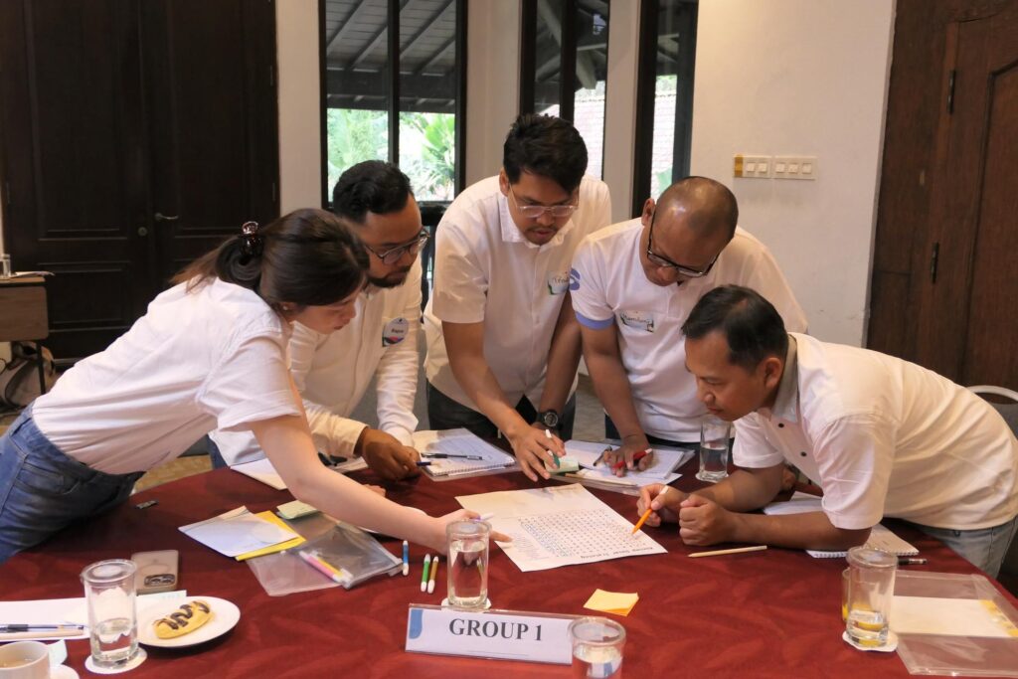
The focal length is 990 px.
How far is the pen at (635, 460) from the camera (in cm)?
233.7
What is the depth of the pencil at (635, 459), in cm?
233.7
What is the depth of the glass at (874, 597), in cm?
155.4
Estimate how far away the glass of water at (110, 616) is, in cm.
143.7
